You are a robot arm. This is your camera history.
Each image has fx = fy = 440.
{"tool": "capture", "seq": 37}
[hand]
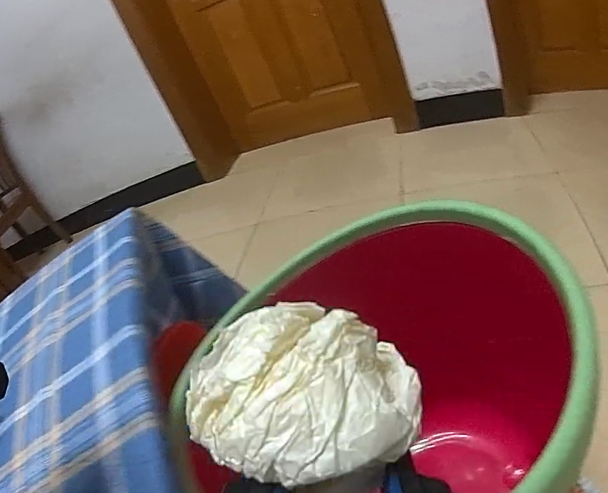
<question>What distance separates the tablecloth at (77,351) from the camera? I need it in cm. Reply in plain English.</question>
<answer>From the viewpoint of this photo, the tablecloth at (77,351) is 28.3 cm away.</answer>
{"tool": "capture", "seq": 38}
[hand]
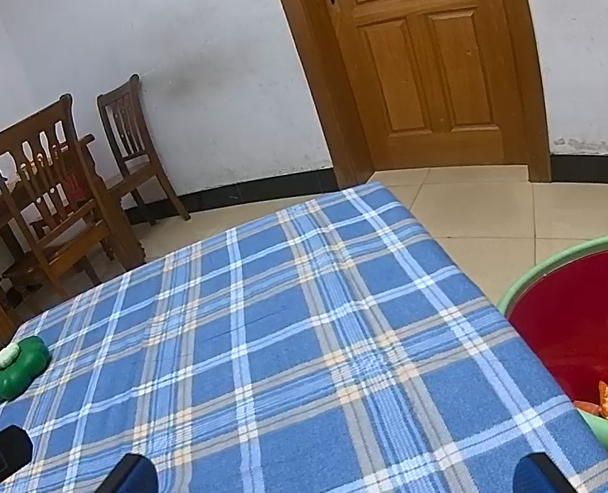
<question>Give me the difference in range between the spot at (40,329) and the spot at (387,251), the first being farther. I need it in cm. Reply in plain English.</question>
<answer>The range offset of the spot at (40,329) beyond the spot at (387,251) is 12.9 cm.</answer>
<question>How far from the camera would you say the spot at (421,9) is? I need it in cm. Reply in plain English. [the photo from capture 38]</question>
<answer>The depth of the spot at (421,9) is 166.8 cm.</answer>
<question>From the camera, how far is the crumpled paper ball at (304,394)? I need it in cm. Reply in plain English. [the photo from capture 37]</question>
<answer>Looking through the camera, the crumpled paper ball at (304,394) is about 8.5 cm away.</answer>
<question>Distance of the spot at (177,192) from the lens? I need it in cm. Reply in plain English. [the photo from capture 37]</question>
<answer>The estimated depth of the spot at (177,192) from the camera is 206.5 cm.</answer>
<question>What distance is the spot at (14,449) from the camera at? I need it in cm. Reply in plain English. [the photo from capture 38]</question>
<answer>Seen from the camera, the spot at (14,449) lies at a depth of 14.3 cm.</answer>
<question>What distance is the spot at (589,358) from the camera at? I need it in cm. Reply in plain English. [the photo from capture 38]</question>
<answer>From where the picture was taken, the spot at (589,358) is about 38.9 cm away.</answer>
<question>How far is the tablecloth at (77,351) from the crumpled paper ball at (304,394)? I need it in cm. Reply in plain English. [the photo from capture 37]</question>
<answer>The distance separating the tablecloth at (77,351) and the crumpled paper ball at (304,394) is roughly 26.3 cm.</answer>
